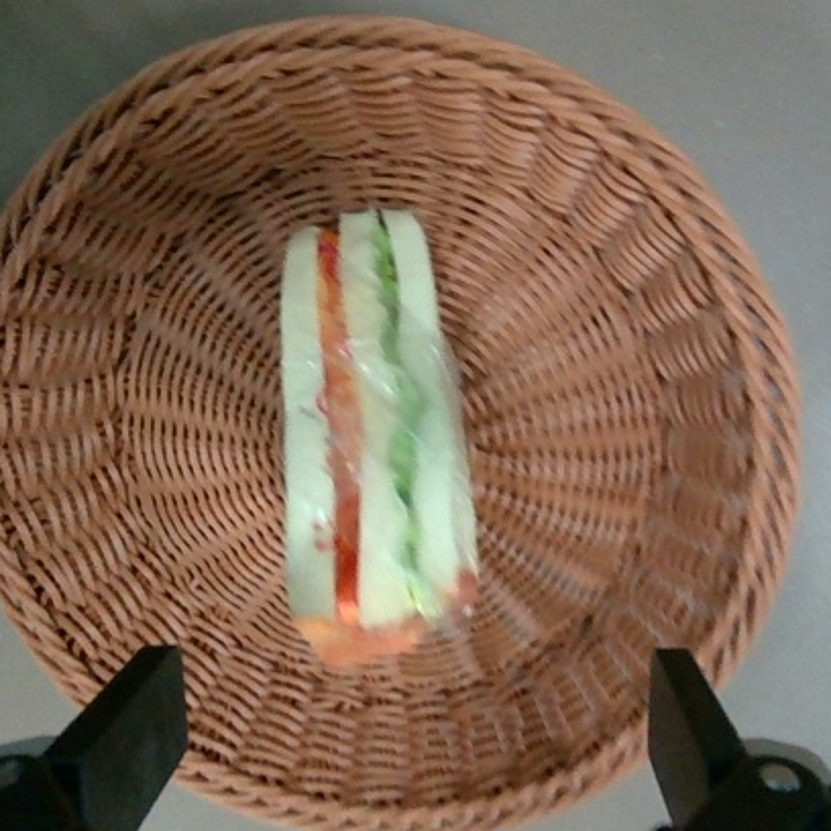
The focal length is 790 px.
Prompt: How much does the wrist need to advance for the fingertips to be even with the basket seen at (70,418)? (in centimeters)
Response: 14.8 centimeters

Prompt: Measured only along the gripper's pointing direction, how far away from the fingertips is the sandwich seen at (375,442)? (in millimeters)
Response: 73 millimeters

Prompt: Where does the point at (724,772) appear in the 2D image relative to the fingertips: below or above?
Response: below

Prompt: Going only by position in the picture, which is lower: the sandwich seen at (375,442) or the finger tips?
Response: the finger tips

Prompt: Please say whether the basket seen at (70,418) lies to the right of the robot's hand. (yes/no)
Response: no

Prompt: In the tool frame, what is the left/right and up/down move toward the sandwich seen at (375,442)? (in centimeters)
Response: 1.8 centimeters left, 3.0 centimeters up

